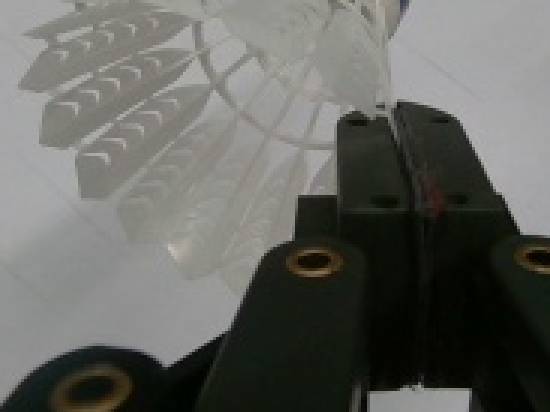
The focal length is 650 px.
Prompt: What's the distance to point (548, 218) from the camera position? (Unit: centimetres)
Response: ~36.5 cm

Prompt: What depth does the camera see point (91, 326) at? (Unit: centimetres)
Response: ~31.8 cm

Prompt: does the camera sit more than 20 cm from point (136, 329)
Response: Yep

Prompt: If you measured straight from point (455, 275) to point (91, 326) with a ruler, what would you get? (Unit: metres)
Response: ~0.259 m

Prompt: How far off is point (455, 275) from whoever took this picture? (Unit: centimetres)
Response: ~8.8 cm

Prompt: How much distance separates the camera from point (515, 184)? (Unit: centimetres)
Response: ~37.2 cm

